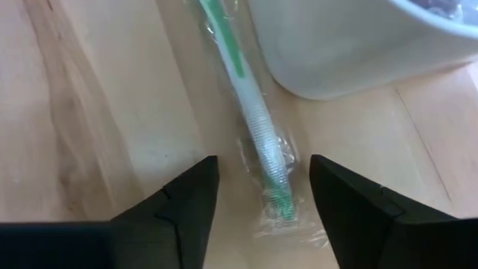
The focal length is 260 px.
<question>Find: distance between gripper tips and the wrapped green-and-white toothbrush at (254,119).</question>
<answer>Straight-line range from the fingertips to the wrapped green-and-white toothbrush at (254,119): 23 millimetres.</answer>
